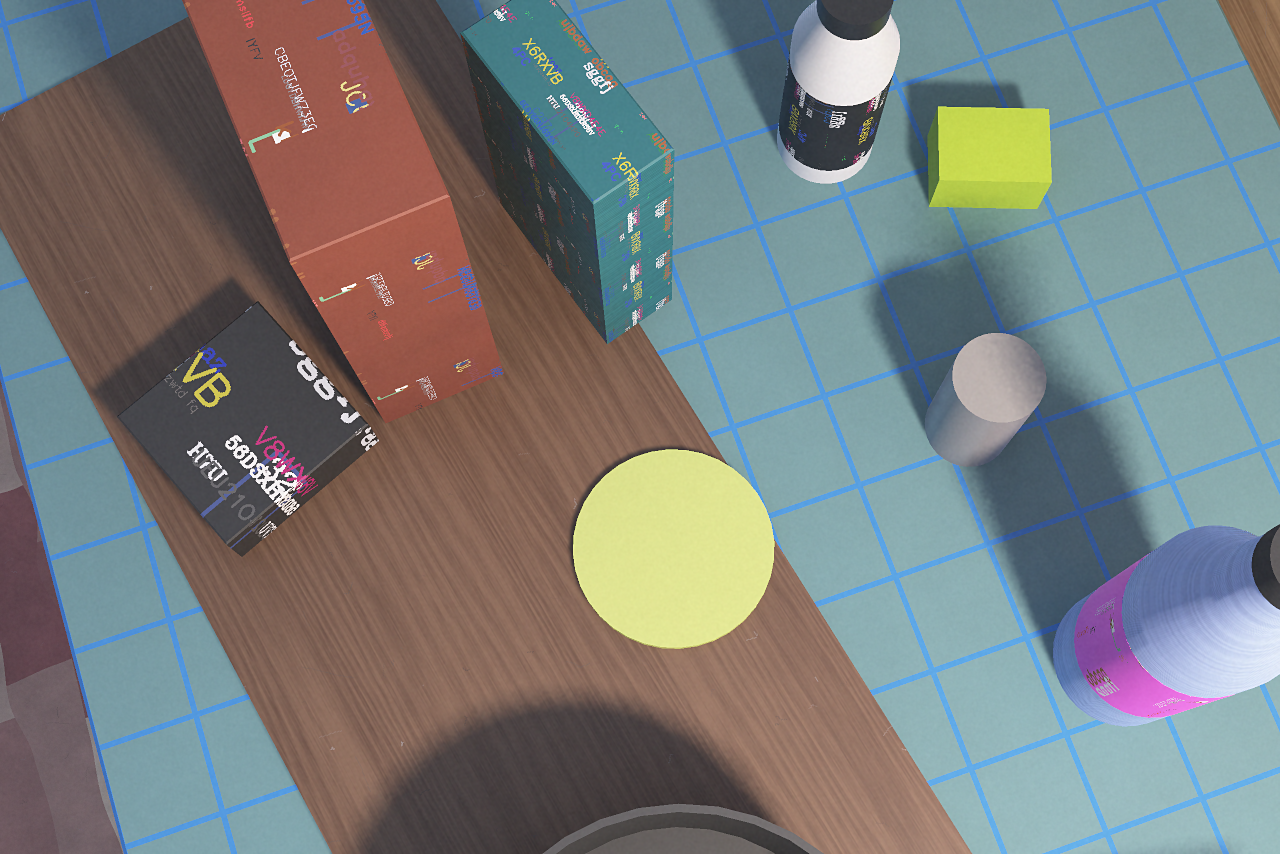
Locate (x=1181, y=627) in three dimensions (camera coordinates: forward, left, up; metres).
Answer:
(0.589, -0.188, -0.070)

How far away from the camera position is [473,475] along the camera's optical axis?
76.5 cm

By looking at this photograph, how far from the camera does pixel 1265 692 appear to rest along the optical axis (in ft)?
2.420

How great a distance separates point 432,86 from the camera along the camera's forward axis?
0.815 m

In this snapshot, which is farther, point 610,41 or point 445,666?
point 610,41

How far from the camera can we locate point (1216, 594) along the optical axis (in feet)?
1.863

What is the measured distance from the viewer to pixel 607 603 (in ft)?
2.443

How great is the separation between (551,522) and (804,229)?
18.3 centimetres

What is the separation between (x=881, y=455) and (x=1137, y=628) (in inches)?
7.06

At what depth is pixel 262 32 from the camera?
1.945ft

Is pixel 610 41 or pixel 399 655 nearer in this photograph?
pixel 399 655

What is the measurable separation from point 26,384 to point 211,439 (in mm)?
107

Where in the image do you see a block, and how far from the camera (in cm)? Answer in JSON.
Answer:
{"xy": [989, 157], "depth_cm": 77.1}

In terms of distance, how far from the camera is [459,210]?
79.8 centimetres

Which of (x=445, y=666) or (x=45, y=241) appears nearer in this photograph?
(x=445, y=666)

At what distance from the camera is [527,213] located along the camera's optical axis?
2.463 feet

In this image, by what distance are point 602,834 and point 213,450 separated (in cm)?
23.9

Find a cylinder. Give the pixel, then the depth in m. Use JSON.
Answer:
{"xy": [985, 399], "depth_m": 0.695}

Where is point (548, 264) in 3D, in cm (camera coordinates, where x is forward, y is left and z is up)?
(78.5, 4.2, 7.5)
